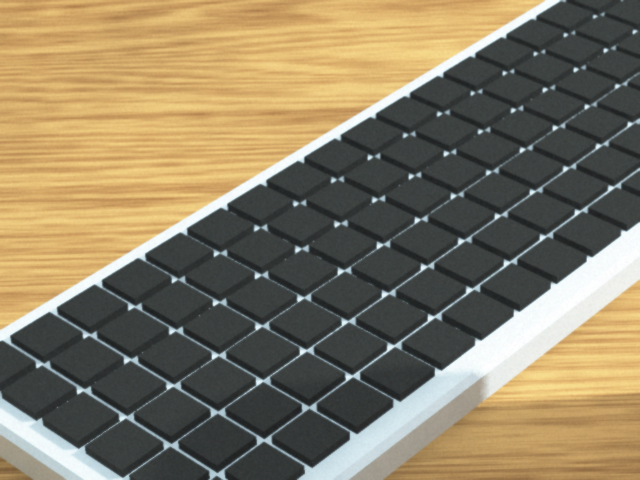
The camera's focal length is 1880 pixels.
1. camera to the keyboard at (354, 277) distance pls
603 mm
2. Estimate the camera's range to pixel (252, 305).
592 mm
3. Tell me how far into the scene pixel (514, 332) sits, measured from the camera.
581 mm
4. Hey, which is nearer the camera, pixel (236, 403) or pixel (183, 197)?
pixel (236, 403)
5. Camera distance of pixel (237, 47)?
762 mm
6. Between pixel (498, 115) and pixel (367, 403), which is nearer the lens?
pixel (367, 403)
